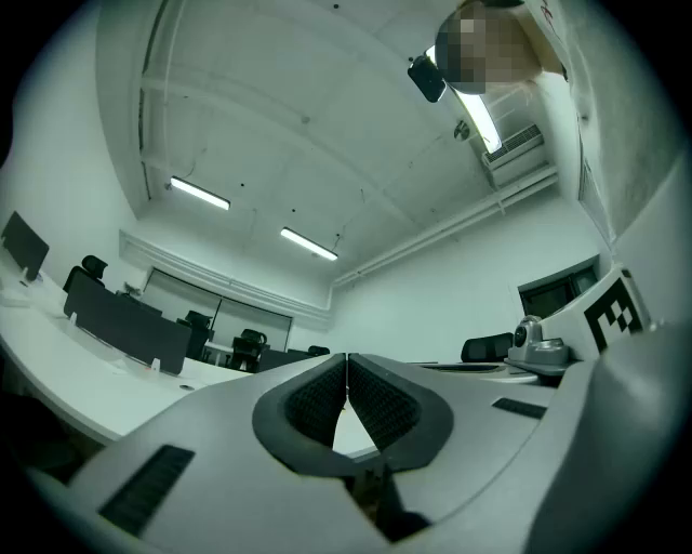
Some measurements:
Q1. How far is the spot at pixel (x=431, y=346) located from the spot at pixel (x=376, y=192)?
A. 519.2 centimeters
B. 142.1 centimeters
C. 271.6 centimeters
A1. C. 271.6 centimeters

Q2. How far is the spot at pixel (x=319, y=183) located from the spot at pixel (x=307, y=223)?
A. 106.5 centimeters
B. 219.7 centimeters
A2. A. 106.5 centimeters

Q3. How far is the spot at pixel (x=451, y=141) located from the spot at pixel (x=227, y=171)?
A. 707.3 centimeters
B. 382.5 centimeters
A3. B. 382.5 centimeters

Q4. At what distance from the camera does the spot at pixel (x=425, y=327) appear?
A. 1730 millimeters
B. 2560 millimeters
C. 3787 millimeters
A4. B. 2560 millimeters

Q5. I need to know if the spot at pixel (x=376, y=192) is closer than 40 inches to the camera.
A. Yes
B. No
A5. B. No

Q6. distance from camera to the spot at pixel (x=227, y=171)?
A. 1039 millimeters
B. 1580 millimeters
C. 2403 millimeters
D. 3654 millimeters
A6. C. 2403 millimeters

